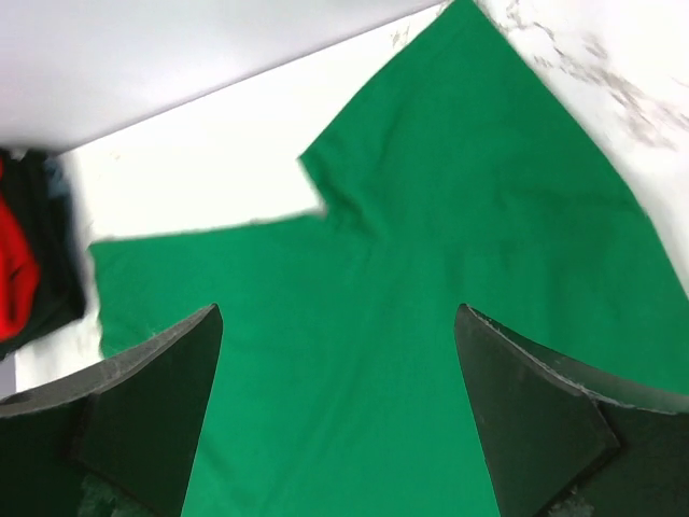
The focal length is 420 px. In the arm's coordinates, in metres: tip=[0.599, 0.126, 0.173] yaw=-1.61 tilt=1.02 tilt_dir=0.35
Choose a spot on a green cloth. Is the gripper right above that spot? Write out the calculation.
Green cloth: pixel (467, 191)
Where the gripper would land: (461, 298)
Error right in the image ≈ 0.007 m
Error up in the image ≈ 0.070 m
Image right, in the arm's axes = (cos(yaw), sin(yaw)) = (cos(-1.61), sin(-1.61)) = (-0.039, -0.999)
Image up, in the arm's axes = (-sin(yaw), cos(yaw)) = (0.999, -0.039)
Move = error right * image right + error up * image up = 0.007 * (-0.039, -0.999) + 0.070 * (0.999, -0.039) = (0.070, -0.010) m
New position = tip + move = (0.599, 0.126) + (0.070, -0.010) = (0.669, 0.116) m
Length of the move = sqrt(0.070^2 + (-0.010)^2) = 0.071 m
Lined up (within 0.02 m)? 0.071 >= 0.02, so no
